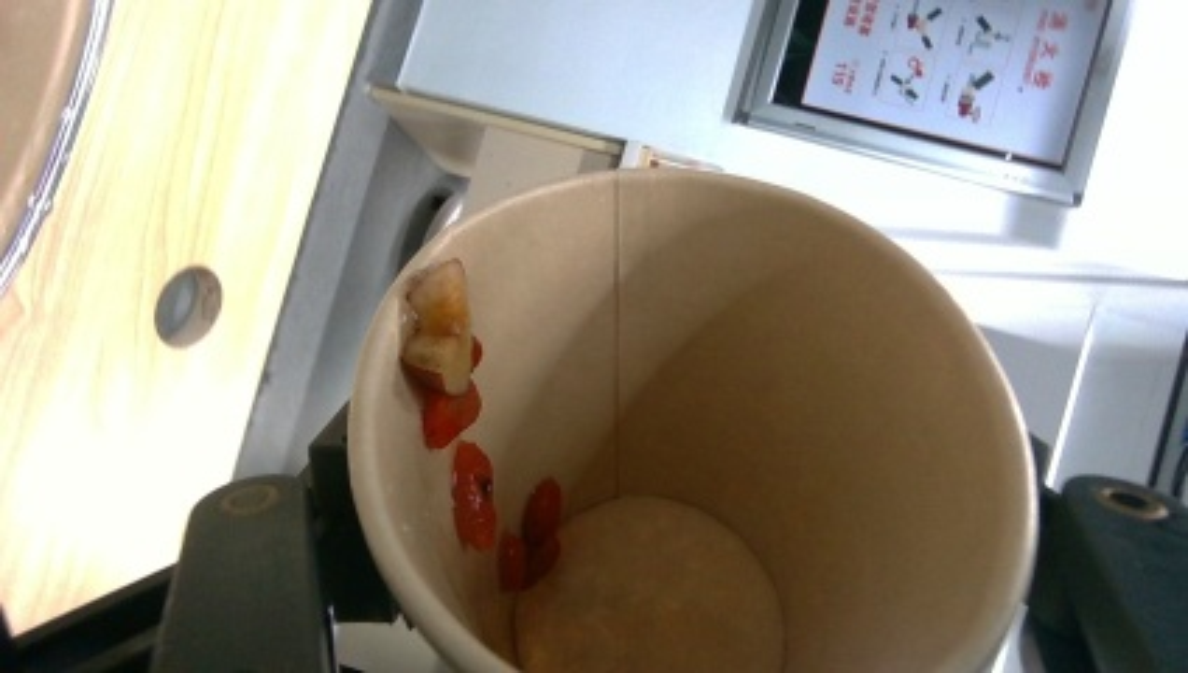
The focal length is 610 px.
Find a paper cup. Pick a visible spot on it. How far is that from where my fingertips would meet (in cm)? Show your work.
Where the fingertips would meet: pixel (640, 383), depth ≈ 11.2 cm
Paper cup: pixel (735, 371), depth ≈ 12.6 cm
Ahead = object depth − fingertip depth = 12.6 − 11.2 = 1.4 cm
Right of the fingertips ≈ 2.1 cm
Down from the fingertips ≈ -0.1 cm
Distance = √(ahead² + right² + down²) = √(1.4² + 2.1² + (-0.1)²) = 2.5 cm
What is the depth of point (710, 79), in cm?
144.0
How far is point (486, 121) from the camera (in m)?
1.521
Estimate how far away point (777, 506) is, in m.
0.133
